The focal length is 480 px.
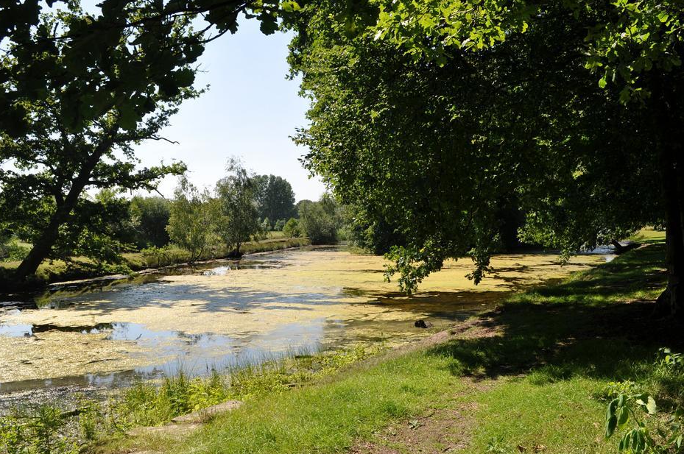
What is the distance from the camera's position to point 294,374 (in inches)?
423

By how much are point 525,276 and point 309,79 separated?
19.0m

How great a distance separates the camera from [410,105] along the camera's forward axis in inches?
397

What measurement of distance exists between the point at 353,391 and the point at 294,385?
252cm

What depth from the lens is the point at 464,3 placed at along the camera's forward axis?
20.9ft

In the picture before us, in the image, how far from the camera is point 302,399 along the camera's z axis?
7.63 m

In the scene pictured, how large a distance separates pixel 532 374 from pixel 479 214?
4381 mm

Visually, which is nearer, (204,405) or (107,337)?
(204,405)

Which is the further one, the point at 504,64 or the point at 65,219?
the point at 65,219

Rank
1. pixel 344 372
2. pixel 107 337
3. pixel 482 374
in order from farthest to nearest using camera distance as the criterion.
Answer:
pixel 107 337
pixel 344 372
pixel 482 374

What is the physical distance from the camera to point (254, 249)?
60.9 meters

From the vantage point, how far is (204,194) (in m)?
60.3

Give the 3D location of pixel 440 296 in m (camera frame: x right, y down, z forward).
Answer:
(4.43, 3.10, 21.37)

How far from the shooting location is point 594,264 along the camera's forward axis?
30345 mm

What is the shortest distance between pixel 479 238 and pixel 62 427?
9.61m

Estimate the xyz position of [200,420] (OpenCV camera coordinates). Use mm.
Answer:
(-2214, 3036, 7527)

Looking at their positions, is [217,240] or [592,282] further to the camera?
[217,240]

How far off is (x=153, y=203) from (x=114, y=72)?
192 feet

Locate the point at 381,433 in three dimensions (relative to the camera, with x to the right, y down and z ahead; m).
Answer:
(0.51, 2.66, 6.15)

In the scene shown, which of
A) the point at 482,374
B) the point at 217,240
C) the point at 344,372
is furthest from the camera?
the point at 217,240

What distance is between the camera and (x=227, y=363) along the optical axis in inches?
483

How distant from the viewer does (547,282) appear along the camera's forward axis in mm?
23268

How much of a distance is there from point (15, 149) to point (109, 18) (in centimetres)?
2778
